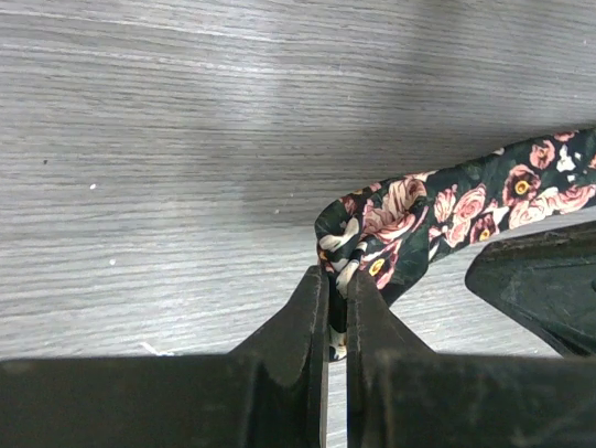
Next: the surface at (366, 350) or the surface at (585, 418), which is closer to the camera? Of the two, the surface at (366, 350) and the surface at (585, 418), the one nearest the camera is the surface at (585, 418).
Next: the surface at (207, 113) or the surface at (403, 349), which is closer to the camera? Of the two, the surface at (207, 113) and the surface at (403, 349), the one nearest the camera is the surface at (403, 349).
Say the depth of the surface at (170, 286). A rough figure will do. The camera sees the surface at (170, 286) at a depth of 196 mm.
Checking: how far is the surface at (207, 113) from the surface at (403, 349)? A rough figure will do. The segment joining the surface at (207, 113) and the surface at (403, 349) has a length of 121 mm.
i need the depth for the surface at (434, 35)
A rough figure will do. The distance from the camera to the surface at (434, 35) is 188 mm.
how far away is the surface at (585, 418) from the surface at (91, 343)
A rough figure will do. Between the surface at (91, 343) and the surface at (585, 418), the distance is 196 mm.
